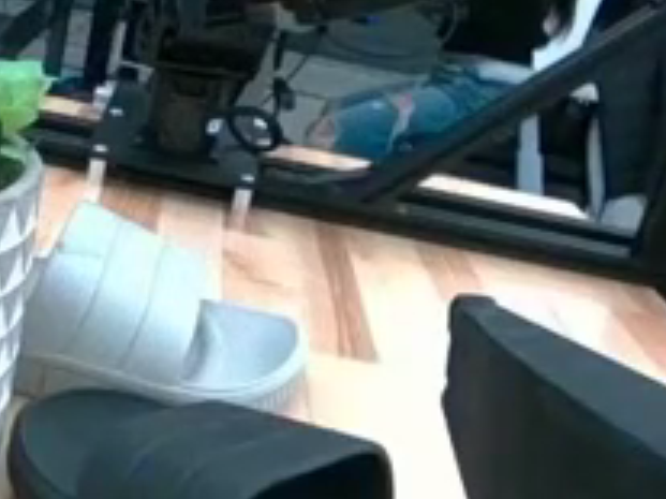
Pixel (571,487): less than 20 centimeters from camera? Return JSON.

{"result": true}

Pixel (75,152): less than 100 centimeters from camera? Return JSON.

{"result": true}

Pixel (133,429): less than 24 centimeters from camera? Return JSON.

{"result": false}

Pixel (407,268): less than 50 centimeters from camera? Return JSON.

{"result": false}

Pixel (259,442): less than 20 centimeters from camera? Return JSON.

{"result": false}

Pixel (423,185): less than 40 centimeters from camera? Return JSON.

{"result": false}

